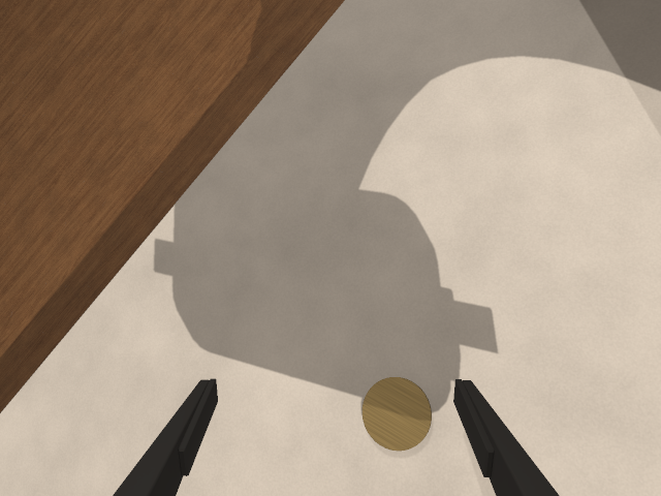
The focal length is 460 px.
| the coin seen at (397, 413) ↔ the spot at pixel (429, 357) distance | 23 mm |
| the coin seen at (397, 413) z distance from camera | 165 mm |
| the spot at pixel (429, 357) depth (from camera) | 168 mm |
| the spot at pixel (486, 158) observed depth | 180 mm |
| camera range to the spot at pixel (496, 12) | 195 mm |
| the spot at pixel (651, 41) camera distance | 172 mm |
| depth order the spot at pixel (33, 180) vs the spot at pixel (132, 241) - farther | the spot at pixel (33, 180) |
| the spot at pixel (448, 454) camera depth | 158 mm |
